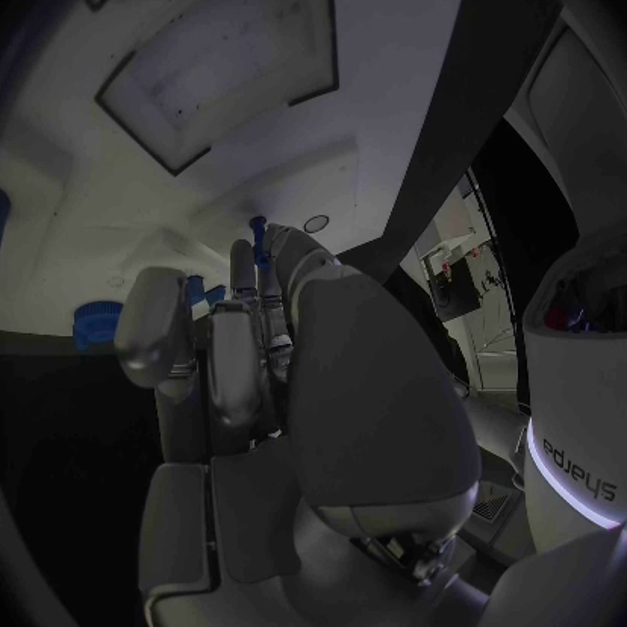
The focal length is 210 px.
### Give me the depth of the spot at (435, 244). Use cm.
Looks like 125.8 cm.

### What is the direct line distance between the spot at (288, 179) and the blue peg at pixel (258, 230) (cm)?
3.7 cm

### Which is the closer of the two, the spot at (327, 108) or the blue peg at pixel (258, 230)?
It's the spot at (327, 108).

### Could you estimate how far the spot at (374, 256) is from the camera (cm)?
Its depth is about 32.7 cm.

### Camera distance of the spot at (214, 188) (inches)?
The spot at (214, 188) sits about 3.8 in away.

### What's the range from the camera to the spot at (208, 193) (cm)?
The spot at (208, 193) sits about 9.8 cm away.

